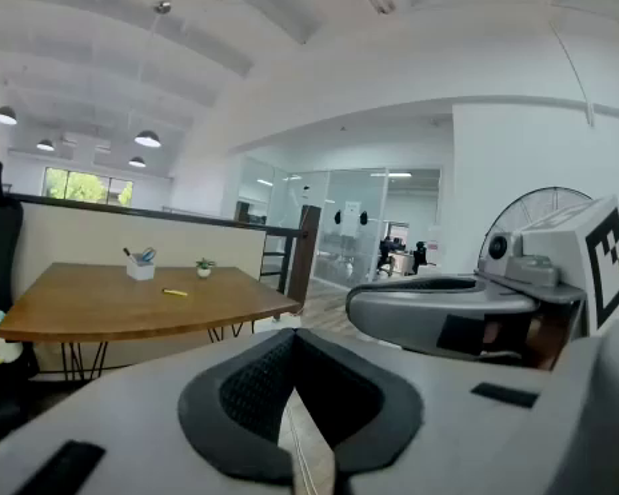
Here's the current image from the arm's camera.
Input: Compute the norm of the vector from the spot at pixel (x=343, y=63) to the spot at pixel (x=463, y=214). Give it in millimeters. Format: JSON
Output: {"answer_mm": 1938}
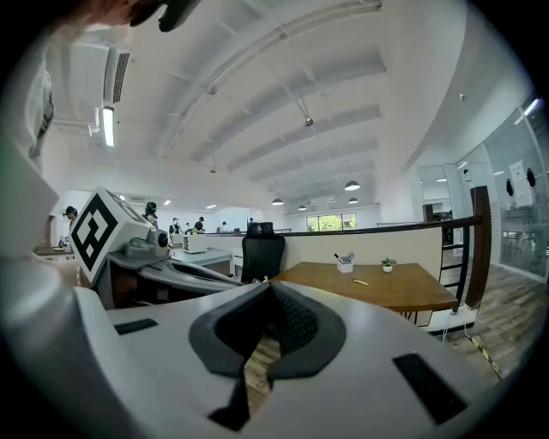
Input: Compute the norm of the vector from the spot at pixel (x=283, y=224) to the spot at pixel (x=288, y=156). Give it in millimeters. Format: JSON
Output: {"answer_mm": 3347}
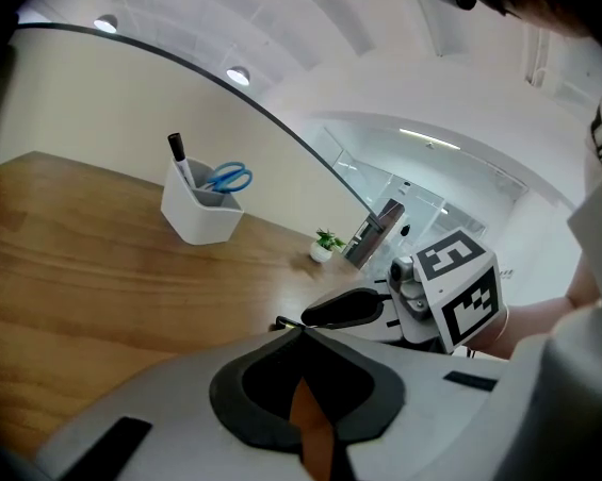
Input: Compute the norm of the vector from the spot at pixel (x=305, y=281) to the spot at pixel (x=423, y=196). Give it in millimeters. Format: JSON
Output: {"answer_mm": 3564}
